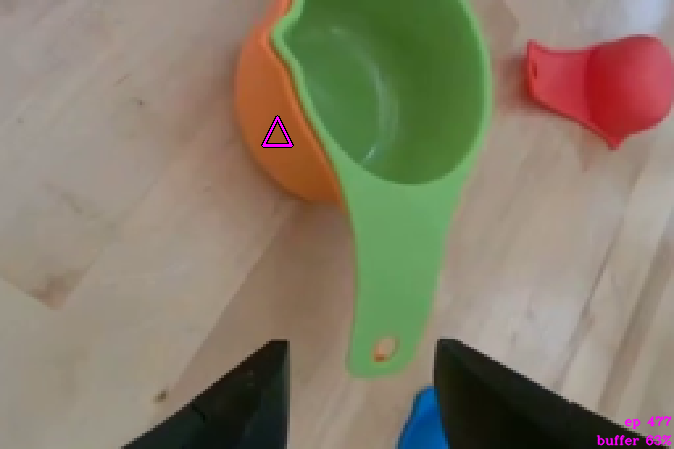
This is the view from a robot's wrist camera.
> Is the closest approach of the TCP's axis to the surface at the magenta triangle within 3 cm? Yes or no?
No
